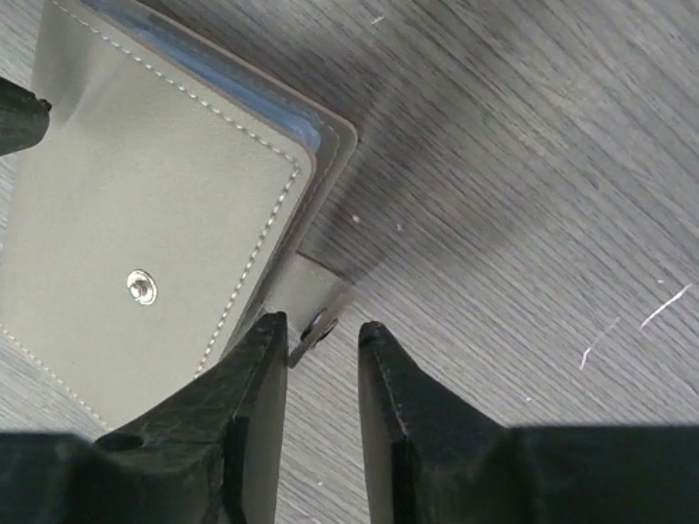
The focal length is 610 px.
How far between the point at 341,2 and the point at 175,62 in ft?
0.134

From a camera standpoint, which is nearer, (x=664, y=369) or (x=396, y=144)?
(x=396, y=144)

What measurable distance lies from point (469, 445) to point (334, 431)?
14.1 cm

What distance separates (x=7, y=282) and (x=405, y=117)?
11.8cm

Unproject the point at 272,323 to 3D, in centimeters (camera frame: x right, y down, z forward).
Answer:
(-1.8, 1.4, 14.1)

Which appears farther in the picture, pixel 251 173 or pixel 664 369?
pixel 664 369

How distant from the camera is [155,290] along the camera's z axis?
0.462ft

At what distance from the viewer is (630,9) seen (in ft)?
0.422

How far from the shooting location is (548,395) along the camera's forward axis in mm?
186

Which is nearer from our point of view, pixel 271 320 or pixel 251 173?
pixel 251 173

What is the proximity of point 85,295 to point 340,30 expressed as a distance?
9.0 cm

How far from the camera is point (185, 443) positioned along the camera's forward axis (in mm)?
74

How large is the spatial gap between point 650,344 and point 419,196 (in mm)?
78

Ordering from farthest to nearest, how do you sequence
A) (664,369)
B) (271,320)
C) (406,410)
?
(664,369) > (271,320) > (406,410)

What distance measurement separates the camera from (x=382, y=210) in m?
0.162

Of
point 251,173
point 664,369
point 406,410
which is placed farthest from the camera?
point 664,369

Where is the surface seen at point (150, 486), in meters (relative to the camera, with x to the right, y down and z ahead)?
(-0.015, 0.017, 0.045)

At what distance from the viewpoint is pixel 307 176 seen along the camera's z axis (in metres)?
0.118

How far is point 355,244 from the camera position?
0.169 meters

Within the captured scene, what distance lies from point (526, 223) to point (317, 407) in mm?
94

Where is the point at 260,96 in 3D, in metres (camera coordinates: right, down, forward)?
(-0.019, -0.035, 0.129)

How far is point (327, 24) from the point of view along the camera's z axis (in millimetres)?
140

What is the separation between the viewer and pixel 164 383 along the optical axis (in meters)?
0.151
